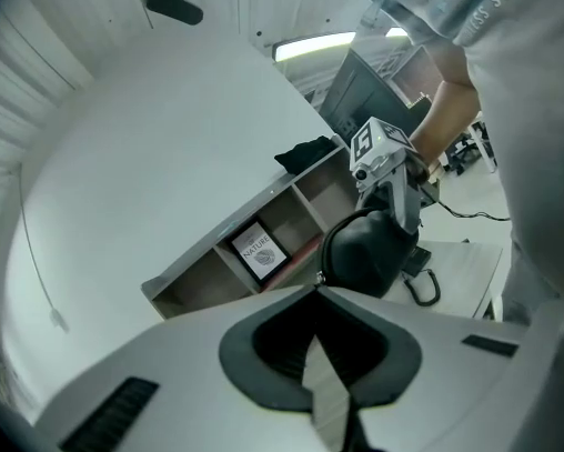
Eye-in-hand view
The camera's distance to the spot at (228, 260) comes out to 51cm.
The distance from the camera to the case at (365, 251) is 14cm.
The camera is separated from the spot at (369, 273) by 14cm.
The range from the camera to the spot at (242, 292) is 63cm.
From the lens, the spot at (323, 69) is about 207cm away.
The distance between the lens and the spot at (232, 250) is 62cm.
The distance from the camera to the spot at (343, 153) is 57cm.
